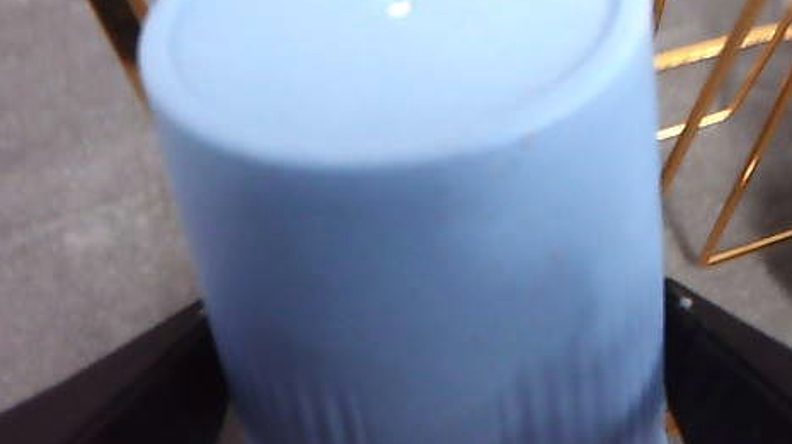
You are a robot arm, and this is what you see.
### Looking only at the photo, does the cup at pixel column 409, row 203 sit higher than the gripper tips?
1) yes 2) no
1

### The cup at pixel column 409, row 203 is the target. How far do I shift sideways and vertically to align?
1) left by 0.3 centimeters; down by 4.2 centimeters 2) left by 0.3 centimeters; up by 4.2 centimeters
2

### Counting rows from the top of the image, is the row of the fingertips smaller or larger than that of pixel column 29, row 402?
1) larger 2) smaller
2

